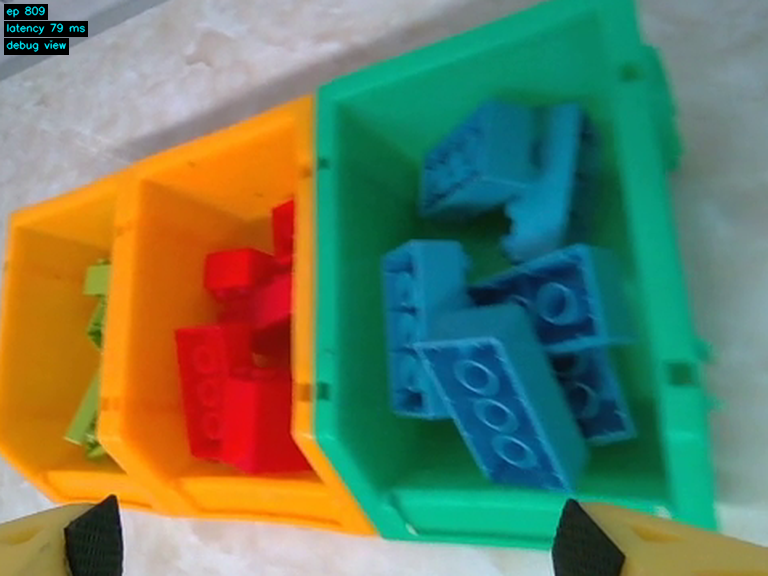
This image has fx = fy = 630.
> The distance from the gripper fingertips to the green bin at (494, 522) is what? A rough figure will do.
148 millimetres.
